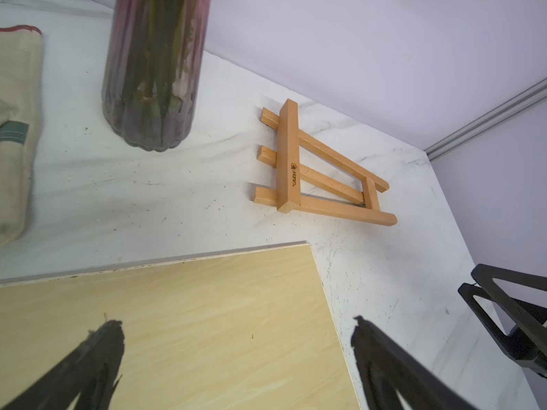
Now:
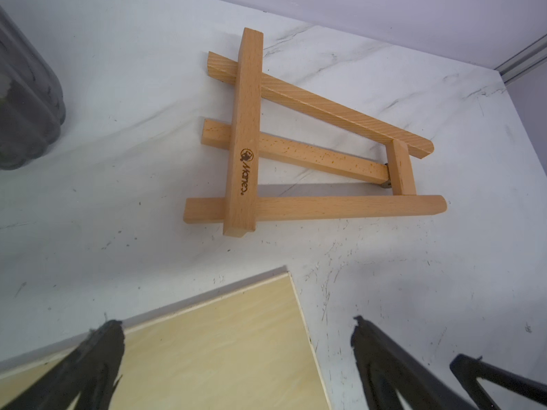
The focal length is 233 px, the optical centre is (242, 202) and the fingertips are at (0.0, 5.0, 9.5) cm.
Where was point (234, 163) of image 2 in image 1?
[287, 169]
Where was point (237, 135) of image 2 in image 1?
[288, 155]
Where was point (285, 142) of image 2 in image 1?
[305, 167]
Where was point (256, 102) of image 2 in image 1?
[296, 140]
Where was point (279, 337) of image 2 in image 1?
[306, 278]
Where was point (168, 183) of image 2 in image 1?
[239, 178]
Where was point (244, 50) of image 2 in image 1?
[289, 111]
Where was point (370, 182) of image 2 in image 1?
[352, 202]
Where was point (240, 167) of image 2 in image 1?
[291, 172]
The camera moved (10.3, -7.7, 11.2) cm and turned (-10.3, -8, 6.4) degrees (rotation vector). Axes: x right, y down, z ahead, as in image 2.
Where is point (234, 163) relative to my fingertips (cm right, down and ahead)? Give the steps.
Match in image 1: (287, 169)
Lens distortion: small
Corrected for the turn = (287, 169) rotated by (10.3, 8, -6.4) degrees = (318, 115)
Shift in x = 318 − 234 = 84 px
Pixels from centre = 318 − 242 = 76 px
Depth = (focal length × move right − pixels from centre × move ahead) ÷ shift = (233 × 10.3 − 76 × 11.2) ÷ 84 = (2399.9 − 851.2) ÷ 84 = 1548.7 ÷ 84 = 18.4 cm
Right of the camera ≈ -0.7 cm
Down from the camera ≈ -2.9 cm
Offset = (right, down, depth) − fingertips = (-0.7, -2.9, 18.4) − (0.0, 5.0, 9.5) = (-0.7, -7.9, 8.9) cm
Between the fingers? no
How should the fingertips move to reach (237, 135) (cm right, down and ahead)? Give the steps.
Match in image 1: (288, 155)
Lens distortion: small
Corrected for the turn = (288, 155) rotated by (10.3, 8, -6.4) degrees = (318, 99)
Shift in x = 318 − 237 = 81 px
Pixels from centre = 318 − 242 = 76 px
Depth = (focal length × move right − pixels from centre × move ahead) ÷ shift = (233 × 10.3 − 76 × 11.2) ÷ 81 = (2399.9 − 851.2) ÷ 81 = 1548.7 ÷ 81 = 19.1 cm
Right of the camera ≈ -0.4 cm
Down from the camera ≈ -5.1 cm
Offset = (right, down, depth) − fingertips = (-0.4, -5.1, 19.1) − (0.0, 5.0, 9.5) = (-0.4, -10.1, 9.6) cm
Between the fingers? no
